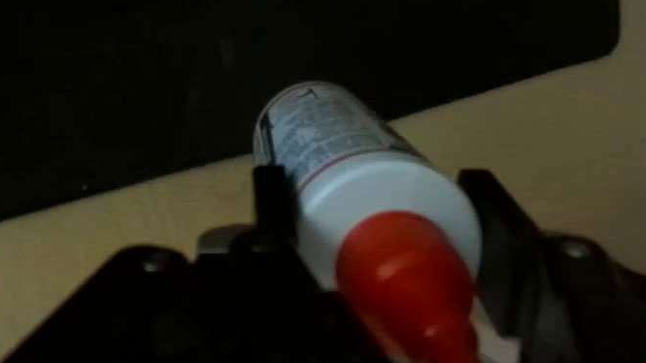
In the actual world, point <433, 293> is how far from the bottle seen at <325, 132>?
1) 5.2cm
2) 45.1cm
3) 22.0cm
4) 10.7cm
1
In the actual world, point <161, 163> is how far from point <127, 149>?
2.0cm.
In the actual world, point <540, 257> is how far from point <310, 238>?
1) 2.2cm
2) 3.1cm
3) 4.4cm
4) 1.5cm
3
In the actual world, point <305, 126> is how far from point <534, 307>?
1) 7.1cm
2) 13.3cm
1
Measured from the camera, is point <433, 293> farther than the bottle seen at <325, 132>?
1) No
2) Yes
1
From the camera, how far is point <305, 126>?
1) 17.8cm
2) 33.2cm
1
